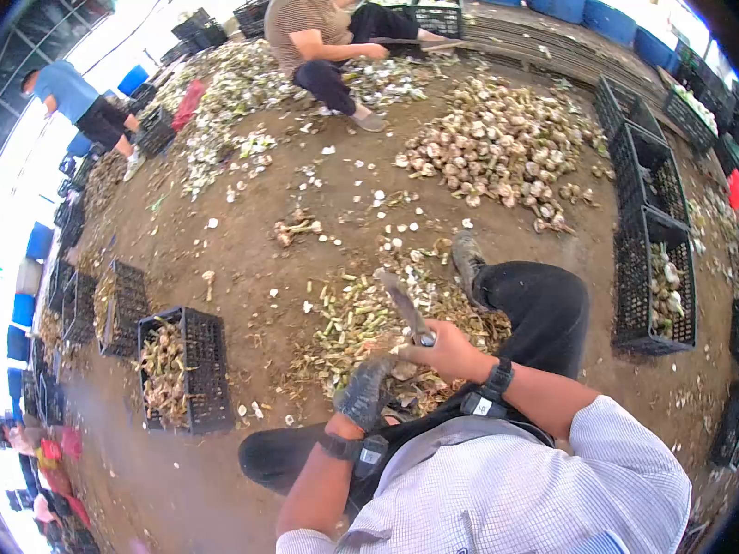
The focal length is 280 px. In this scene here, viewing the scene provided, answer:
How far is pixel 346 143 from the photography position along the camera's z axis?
108.4cm

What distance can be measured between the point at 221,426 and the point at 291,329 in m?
0.464

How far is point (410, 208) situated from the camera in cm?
97.0

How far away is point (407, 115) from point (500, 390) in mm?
1082

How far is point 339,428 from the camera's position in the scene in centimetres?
35.7

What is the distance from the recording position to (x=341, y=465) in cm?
34.1

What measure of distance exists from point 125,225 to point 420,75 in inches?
74.73

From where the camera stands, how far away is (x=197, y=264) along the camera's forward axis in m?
1.060

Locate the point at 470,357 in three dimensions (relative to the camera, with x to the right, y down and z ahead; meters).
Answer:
(0.146, 0.114, 0.377)

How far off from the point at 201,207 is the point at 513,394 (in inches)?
54.22

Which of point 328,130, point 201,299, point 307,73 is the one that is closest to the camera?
point 307,73

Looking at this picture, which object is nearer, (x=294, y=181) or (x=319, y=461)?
(x=319, y=461)

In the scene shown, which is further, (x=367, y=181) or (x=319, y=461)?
(x=367, y=181)

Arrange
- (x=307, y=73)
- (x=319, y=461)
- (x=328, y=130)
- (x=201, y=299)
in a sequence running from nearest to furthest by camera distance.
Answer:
(x=319, y=461) → (x=307, y=73) → (x=201, y=299) → (x=328, y=130)

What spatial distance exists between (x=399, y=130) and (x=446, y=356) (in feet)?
3.206

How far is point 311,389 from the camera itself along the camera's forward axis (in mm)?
806

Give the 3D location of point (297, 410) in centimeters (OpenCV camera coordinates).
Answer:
(-21.9, 41.3, 79.2)

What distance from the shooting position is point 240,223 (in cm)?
108.0

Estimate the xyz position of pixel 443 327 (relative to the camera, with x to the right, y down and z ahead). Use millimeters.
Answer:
(111, 74, 409)

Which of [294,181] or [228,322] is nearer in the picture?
[228,322]

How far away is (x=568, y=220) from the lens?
0.782 meters

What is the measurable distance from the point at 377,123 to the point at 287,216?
0.538 meters

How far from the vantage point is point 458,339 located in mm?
395
